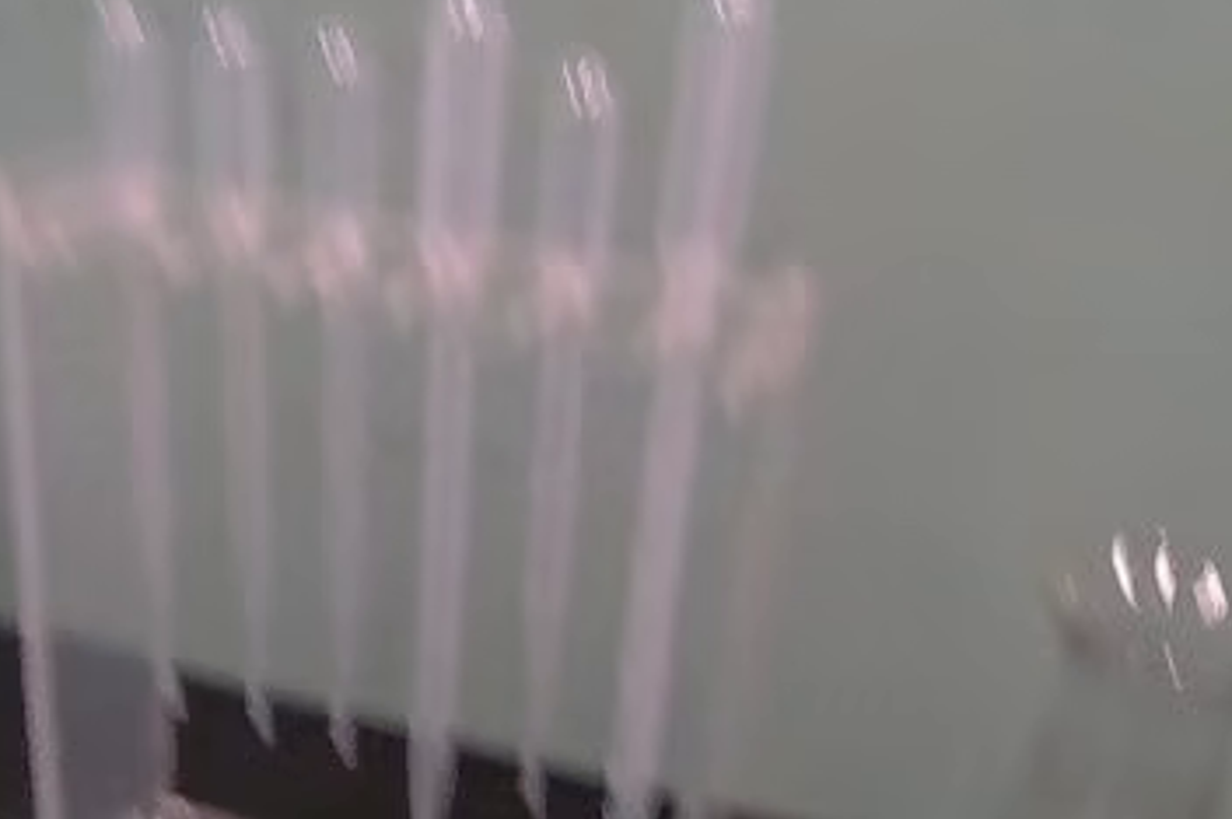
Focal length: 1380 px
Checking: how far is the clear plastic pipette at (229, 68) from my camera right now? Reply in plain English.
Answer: It's about 10.1in away.
